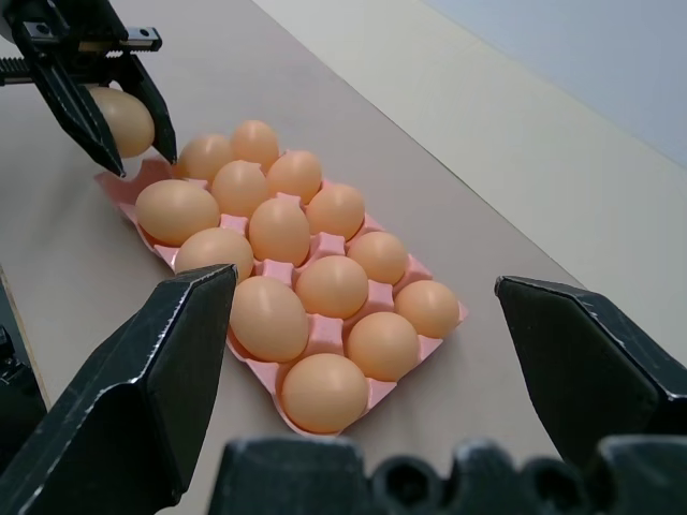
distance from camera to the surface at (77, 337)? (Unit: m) about 0.24 meters
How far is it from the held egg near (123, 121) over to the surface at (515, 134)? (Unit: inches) about 18 inches
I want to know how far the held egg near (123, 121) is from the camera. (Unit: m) about 0.25 meters
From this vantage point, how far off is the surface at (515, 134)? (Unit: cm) about 54 centimeters
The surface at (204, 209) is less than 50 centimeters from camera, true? yes
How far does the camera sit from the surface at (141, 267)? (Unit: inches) about 11 inches
